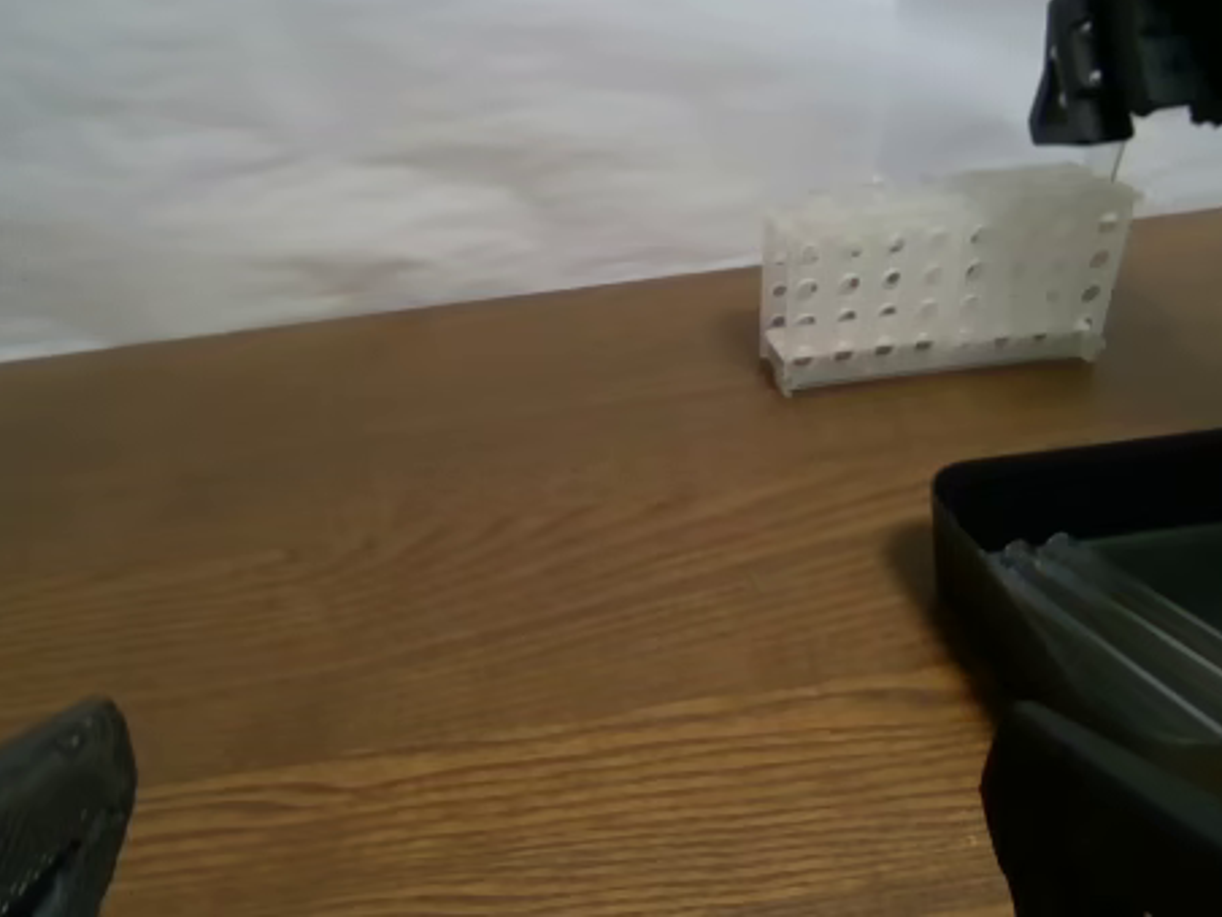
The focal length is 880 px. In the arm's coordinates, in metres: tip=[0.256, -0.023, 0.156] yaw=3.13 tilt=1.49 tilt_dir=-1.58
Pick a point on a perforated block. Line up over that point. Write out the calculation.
Perforated block: pixel (947, 274)
Where the gripper would land: below the image
Offset right in the image ≈ 0.186 m
Offset up in the image ≈ 0.369 m
Image right, in the arm's axes = (cos(yaw), sin(yaw)) = (cos(3.13), sin(3.13)) = (-1.000, 0.012)
Image up, in the arm's axes = (-sin(yaw), cos(yaw)) = (-0.012, -1.000)
Move = offset right × image right + offset up × image up = 0.186 × (-1.000, 0.012) + 0.369 × (-0.012, -1.000) = (-0.190, -0.367) m
Goal = tip + move = (0.256, -0.023) + (-0.190, -0.367) = (0.066, -0.390) m
Length of the move = √((-0.190)² + (-0.367)²) = 0.413 m
Lined up before the move (within 0.02 m)? 0.413 ≥ 0.02, so no
